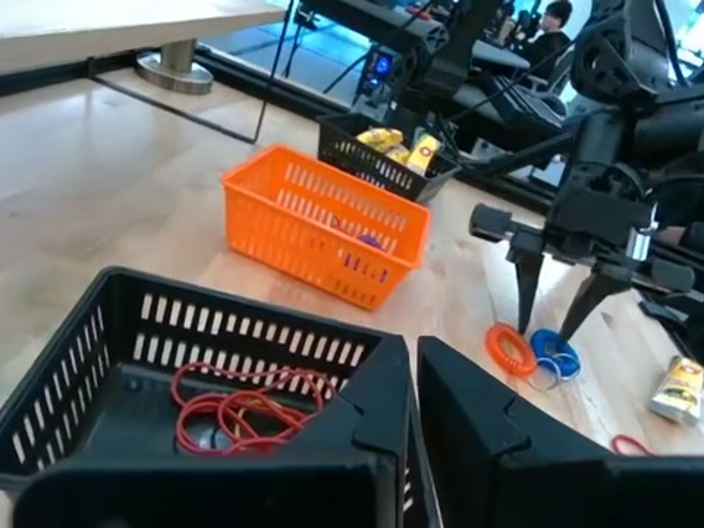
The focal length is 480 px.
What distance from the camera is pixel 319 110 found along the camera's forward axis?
28.26 inches

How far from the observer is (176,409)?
9.46 inches

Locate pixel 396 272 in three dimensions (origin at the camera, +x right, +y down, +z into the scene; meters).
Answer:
(0.032, 0.006, 0.339)

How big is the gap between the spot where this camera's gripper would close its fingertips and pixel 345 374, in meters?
0.164

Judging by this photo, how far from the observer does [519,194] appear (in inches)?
28.89

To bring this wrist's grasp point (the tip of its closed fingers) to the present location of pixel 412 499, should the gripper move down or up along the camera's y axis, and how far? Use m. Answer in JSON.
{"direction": "down", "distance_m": 0.080}

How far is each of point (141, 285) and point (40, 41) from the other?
0.108 m

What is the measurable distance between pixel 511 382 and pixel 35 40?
1.135ft

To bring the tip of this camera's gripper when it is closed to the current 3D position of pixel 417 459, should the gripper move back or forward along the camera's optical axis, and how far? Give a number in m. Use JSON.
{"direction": "forward", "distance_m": 0.097}

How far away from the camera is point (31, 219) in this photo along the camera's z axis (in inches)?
12.71

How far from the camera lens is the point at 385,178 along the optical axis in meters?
0.532

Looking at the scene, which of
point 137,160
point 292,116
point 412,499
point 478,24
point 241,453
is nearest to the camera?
point 412,499

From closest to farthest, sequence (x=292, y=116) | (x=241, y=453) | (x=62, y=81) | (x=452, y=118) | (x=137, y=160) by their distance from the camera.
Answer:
(x=241, y=453) < (x=137, y=160) < (x=62, y=81) < (x=292, y=116) < (x=452, y=118)

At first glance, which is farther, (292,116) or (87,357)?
(292,116)

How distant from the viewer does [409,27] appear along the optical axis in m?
1.057

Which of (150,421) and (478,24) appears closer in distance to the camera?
(150,421)

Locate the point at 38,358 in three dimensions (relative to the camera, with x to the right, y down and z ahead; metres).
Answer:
(-0.116, 0.035, 0.177)

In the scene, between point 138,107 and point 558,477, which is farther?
point 138,107

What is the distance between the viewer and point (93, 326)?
21.4cm

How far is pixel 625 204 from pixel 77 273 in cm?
37.2

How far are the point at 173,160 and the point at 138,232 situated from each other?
0.133 metres

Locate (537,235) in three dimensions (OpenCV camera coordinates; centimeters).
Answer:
(15.6, -2.4, 39.4)

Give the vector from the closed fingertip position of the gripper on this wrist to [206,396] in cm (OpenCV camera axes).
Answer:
(-8.8, 4.8, 13.7)

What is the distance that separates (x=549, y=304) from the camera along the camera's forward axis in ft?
1.609

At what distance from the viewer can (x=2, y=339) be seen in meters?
0.242

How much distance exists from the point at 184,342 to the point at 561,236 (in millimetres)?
289

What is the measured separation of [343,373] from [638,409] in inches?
11.01
